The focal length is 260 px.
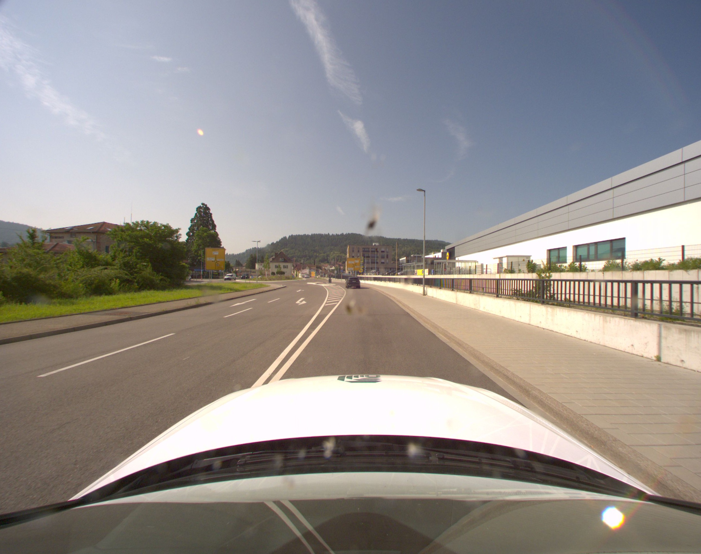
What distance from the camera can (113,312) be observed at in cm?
1101

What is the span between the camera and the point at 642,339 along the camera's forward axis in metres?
4.57

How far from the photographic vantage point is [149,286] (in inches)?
858

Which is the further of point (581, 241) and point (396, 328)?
point (581, 241)

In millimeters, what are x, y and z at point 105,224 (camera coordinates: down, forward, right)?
(-9594, 49909, -47653)

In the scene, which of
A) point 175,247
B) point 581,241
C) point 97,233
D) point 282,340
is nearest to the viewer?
point 282,340

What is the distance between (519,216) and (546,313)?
28541 mm

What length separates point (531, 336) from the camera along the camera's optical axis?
6112 mm

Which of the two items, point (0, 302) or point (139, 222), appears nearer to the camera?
point (0, 302)

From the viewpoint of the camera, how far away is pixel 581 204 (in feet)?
71.1

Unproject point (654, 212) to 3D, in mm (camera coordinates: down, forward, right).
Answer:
(-3852, 16233, 18520)

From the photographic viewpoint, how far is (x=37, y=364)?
15.9 ft

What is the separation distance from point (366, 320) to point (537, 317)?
513 centimetres

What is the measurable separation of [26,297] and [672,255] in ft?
108

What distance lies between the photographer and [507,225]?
33.3 meters

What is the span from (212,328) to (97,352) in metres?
2.79

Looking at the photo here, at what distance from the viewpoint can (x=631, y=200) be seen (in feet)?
57.4

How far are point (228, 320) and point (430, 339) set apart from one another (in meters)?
7.34

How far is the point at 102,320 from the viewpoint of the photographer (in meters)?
9.28

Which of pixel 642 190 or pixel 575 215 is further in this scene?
pixel 575 215

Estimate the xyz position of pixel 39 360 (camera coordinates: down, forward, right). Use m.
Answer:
(1.62, 5.09, -6.14)

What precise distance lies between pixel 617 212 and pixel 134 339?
27558mm

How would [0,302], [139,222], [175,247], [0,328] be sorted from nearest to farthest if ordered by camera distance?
1. [0,328]
2. [0,302]
3. [139,222]
4. [175,247]
